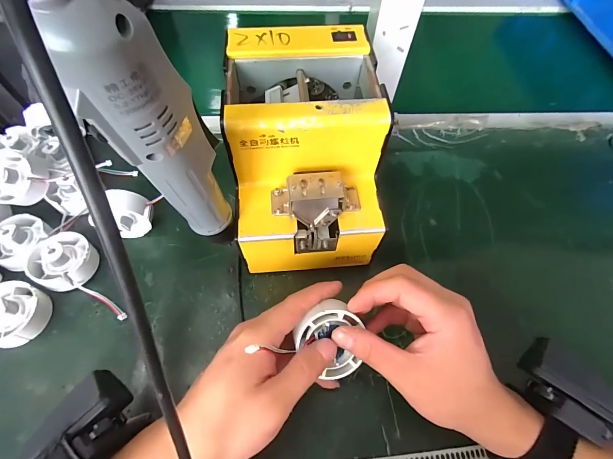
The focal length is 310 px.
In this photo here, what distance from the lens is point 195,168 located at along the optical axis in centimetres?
17.5

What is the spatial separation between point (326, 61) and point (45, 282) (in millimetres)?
332

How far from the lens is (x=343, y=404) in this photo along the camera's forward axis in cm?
26.2

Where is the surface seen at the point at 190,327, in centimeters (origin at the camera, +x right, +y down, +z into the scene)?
(-10.8, 9.1, 29.0)

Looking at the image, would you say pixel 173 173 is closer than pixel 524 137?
Yes

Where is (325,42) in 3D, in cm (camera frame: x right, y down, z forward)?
(1.7, -16.2, 27.0)

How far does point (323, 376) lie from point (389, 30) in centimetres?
32.2

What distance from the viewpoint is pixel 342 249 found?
0.30 meters

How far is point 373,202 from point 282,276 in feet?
0.39

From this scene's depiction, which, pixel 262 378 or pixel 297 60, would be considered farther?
pixel 297 60

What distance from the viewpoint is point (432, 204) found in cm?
36.9

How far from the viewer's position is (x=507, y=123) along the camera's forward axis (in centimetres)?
42.9

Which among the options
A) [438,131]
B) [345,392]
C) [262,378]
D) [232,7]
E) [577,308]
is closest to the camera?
[262,378]

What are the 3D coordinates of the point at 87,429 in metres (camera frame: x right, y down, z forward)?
(-0.130, 0.119, 0.185)

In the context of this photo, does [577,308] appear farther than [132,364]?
Yes

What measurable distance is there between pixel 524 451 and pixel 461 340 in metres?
0.08

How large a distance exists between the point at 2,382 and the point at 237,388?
0.760 feet

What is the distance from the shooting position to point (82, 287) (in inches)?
11.99

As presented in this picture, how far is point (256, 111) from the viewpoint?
0.22 m

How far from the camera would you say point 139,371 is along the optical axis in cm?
27.4

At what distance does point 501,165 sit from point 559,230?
0.333ft

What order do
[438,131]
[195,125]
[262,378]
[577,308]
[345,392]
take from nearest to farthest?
[195,125]
[262,378]
[345,392]
[577,308]
[438,131]

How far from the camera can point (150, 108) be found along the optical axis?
0.416 feet
